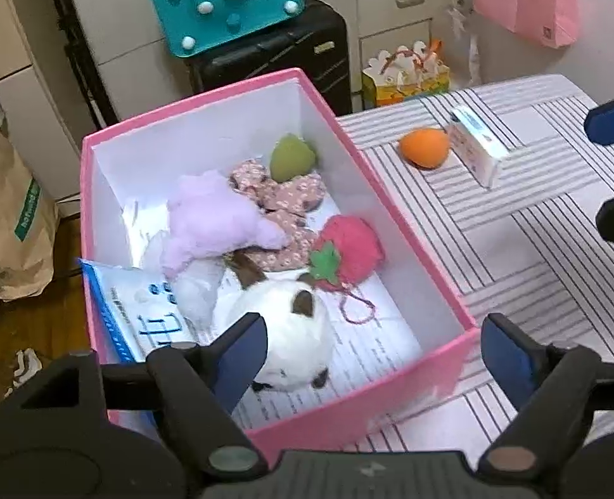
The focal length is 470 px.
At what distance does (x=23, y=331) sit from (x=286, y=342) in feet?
3.938

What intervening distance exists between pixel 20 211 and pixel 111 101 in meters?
0.352

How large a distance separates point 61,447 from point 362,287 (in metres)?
0.328

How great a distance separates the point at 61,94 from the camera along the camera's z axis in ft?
3.695

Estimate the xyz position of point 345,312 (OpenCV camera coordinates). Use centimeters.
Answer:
(3.0, 4.9, 36.6)

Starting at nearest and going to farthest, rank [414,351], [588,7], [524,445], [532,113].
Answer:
[524,445]
[414,351]
[532,113]
[588,7]

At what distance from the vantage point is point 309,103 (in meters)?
0.389

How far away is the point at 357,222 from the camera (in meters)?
0.359

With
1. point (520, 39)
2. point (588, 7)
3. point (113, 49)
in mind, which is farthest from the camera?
point (520, 39)

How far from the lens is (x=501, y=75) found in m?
1.210

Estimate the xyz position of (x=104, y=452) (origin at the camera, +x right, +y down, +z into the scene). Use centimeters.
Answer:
(-3.1, 3.0, 6.1)

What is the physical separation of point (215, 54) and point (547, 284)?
78.9 cm

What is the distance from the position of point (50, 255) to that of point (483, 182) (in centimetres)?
103.6

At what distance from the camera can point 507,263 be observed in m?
0.380

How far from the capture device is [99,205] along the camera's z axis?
1.190 feet

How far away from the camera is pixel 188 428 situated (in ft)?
0.240

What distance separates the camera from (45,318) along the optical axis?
1186 millimetres

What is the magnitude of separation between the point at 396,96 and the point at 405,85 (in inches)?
1.63

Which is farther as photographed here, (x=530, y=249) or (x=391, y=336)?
(x=530, y=249)

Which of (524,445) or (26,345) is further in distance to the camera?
(26,345)

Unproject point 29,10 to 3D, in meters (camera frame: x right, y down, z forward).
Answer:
(-0.731, -0.575, 0.936)

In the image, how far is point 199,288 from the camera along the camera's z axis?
0.352m

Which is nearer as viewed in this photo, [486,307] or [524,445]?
[524,445]
